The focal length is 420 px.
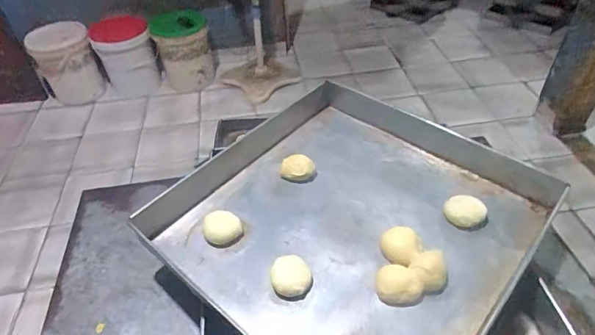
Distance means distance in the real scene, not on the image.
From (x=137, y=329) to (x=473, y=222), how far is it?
1.695 feet

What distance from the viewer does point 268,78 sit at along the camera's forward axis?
229.4 centimetres

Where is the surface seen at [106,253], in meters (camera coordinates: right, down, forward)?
(-0.324, 0.146, 0.708)

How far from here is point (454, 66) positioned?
235.9 centimetres

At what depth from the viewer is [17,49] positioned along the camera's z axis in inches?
89.65

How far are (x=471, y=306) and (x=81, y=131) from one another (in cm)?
221.5

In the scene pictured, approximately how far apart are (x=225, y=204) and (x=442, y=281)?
1.169 ft

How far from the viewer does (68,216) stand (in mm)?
2022

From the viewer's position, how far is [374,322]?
53.3cm

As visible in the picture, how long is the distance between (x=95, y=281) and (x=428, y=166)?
22.71 inches

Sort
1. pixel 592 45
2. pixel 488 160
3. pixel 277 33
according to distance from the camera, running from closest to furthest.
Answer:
pixel 488 160, pixel 592 45, pixel 277 33

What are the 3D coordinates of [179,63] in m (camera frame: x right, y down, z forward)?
(-0.643, -0.566, 2.268)

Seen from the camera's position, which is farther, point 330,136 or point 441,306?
point 330,136

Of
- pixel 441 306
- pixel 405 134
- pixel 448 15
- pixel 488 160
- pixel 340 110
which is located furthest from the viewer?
pixel 448 15

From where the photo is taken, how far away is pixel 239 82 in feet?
7.35

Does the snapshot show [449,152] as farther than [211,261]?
Yes

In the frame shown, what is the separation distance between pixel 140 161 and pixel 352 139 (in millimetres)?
1888

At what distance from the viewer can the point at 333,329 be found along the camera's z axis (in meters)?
0.52

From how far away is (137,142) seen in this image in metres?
2.40

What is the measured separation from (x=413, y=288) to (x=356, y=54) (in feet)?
7.00

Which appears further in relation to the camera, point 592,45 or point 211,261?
point 592,45

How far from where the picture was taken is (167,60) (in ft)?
7.55

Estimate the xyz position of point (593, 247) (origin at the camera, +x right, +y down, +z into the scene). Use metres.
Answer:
(1.161, 0.313, 1.634)
